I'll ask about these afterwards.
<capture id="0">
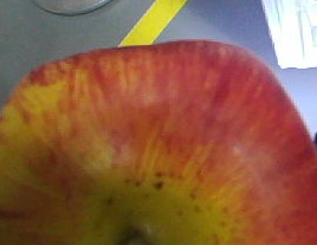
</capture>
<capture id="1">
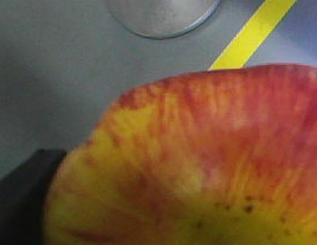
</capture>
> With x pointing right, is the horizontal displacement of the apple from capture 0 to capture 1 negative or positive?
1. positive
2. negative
1
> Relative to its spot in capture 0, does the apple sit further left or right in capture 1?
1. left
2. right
2
